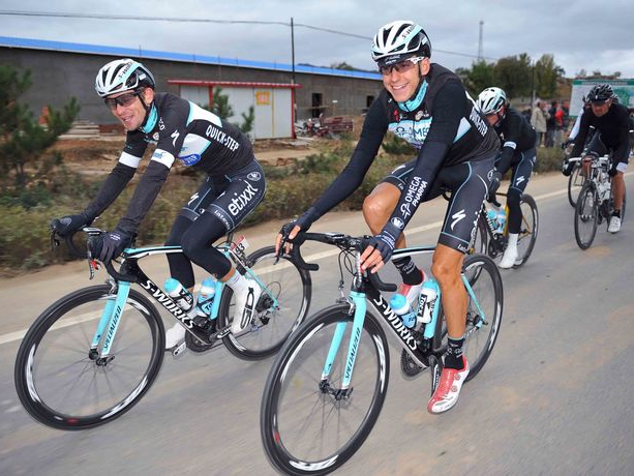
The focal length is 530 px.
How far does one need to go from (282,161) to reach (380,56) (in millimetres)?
16154

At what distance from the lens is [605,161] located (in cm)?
710

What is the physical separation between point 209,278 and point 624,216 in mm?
7417

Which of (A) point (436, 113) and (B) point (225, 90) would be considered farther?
(B) point (225, 90)

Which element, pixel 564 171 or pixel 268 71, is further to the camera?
pixel 268 71

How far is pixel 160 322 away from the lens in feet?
10.7

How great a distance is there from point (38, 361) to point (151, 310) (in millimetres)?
642

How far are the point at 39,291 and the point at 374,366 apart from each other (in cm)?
373

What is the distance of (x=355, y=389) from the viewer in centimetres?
280

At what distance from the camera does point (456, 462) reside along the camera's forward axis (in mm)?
2728

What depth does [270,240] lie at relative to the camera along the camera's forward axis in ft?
23.3

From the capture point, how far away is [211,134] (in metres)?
3.56

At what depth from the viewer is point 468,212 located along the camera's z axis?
320 centimetres

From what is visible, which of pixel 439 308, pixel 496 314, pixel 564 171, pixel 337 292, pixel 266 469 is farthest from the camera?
pixel 564 171

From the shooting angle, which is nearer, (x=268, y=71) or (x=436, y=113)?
(x=436, y=113)

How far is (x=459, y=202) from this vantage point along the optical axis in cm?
325

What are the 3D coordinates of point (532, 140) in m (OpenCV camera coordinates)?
(2.52, -1.15, 6.24)

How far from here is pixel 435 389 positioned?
3189mm

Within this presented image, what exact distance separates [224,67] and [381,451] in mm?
35873

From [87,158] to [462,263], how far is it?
20.1 m

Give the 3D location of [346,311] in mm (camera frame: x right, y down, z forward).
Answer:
(145, 357, 2574)

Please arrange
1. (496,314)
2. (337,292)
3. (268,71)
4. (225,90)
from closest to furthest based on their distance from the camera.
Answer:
(496,314) → (337,292) → (225,90) → (268,71)

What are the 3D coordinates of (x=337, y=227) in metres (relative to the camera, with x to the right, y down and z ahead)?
(0.31, -0.16, 8.03)
